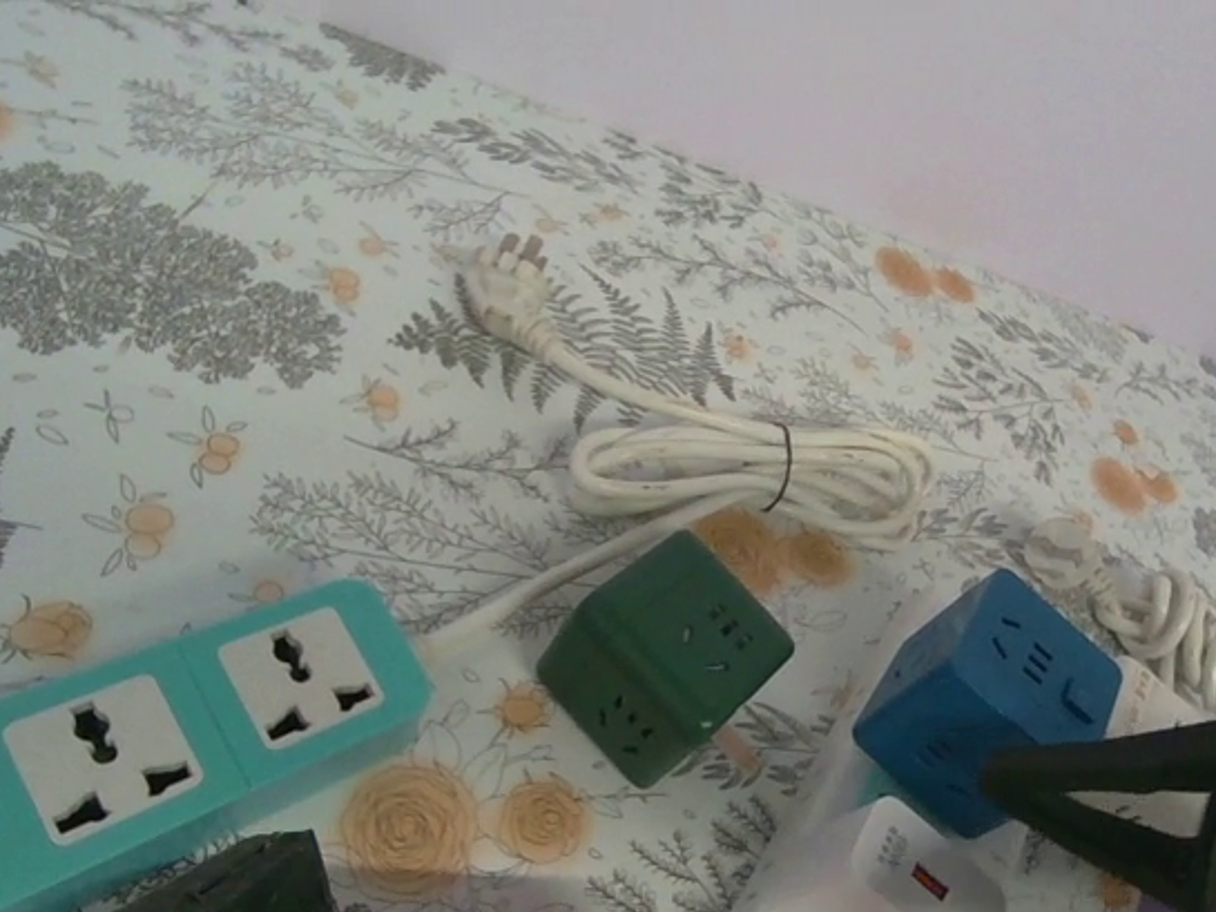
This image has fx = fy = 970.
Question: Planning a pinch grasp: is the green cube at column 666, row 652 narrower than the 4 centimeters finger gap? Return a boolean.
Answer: false

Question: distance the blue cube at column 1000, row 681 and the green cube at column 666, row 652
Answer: about 10.7 centimeters

